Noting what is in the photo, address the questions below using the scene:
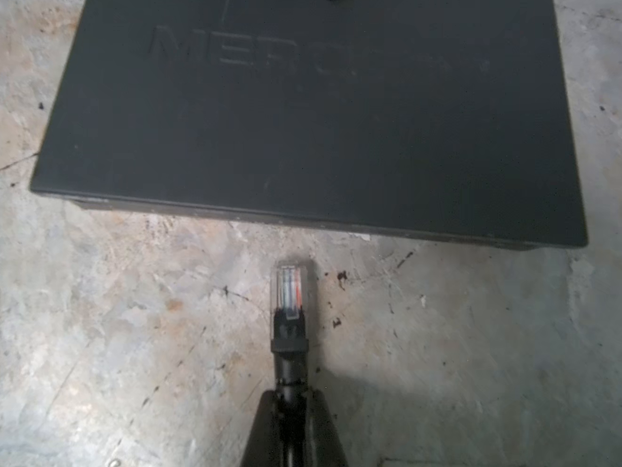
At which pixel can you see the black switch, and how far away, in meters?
[315, 94], 0.101 meters

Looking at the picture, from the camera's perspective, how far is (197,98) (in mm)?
97

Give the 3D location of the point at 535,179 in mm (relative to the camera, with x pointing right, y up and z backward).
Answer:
(66, 15, -99)

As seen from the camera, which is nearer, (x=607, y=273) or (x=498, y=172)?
(x=498, y=172)

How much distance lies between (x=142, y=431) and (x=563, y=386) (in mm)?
134

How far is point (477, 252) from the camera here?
0.12 m

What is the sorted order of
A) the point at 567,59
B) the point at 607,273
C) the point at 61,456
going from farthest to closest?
the point at 567,59, the point at 607,273, the point at 61,456

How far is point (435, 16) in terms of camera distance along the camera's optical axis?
0.11 m

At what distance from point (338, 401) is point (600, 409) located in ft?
0.28

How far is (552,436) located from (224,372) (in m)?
0.10

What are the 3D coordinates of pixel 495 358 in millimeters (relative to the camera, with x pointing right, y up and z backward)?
(60, -38, -109)

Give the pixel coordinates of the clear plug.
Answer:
[291,290]

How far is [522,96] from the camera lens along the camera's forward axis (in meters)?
0.11

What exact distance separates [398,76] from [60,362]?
0.14m

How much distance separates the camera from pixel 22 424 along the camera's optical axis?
0.09m

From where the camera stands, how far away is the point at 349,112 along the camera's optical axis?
0.329 feet

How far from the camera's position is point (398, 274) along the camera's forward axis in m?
0.11

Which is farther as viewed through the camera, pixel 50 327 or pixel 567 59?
pixel 567 59

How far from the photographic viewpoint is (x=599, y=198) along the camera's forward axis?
127mm
